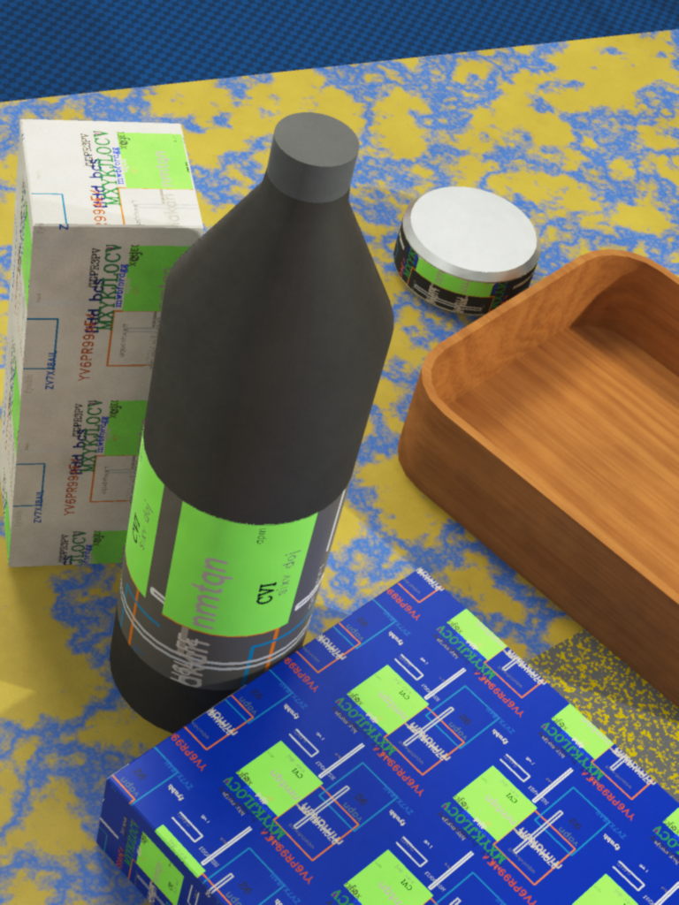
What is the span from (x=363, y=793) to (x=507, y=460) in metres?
0.21

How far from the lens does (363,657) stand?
76.6 cm

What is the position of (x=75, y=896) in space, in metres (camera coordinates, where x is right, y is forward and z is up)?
(-0.111, 0.721, -0.187)

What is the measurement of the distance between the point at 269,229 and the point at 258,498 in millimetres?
114

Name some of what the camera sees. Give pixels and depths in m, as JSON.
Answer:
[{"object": "can", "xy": [466, 249], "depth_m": 1.003}, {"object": "box", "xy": [86, 328], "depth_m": 0.719}]

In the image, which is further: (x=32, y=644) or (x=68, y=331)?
(x=32, y=644)

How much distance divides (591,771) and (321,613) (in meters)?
0.17

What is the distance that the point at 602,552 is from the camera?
83.4 centimetres

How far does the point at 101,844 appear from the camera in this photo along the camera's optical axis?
73.6 centimetres

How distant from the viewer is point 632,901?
708mm

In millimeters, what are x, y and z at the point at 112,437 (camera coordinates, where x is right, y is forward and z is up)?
(-103, 774, 7)

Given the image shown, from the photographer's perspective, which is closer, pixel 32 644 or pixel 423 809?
pixel 423 809

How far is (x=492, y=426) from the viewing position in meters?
0.95

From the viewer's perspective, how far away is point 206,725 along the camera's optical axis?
72.7 cm

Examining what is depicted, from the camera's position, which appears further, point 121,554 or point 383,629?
point 121,554

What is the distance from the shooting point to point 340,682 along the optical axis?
2.476 ft

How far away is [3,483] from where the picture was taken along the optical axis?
843 mm

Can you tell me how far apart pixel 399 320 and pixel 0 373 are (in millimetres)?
236
